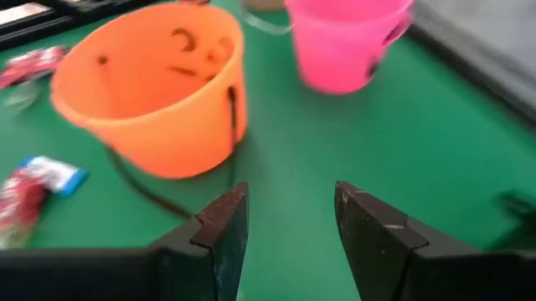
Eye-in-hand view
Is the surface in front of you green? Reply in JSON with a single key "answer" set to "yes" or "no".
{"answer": "yes"}
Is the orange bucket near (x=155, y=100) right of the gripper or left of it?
Left
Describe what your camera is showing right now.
Two dark gripper fingers reach over a green surface with an orange bucket, a pink bucket and some small red wrapped items on the left.
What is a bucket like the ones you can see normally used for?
Holding or carrying things
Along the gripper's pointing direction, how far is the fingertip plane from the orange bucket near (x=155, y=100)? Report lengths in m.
~0.28 m
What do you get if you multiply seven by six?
Seven times six is forty-two.
